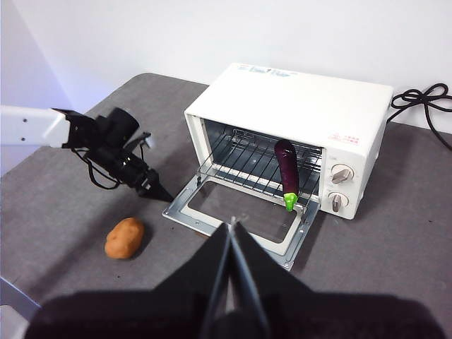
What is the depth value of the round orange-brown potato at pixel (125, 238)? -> 63.4 cm
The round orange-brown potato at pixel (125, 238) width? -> 6.6 cm
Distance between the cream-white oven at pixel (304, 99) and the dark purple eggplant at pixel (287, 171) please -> 14.9 cm
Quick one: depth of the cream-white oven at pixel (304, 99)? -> 62.7 cm
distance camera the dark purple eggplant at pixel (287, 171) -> 61.0 cm
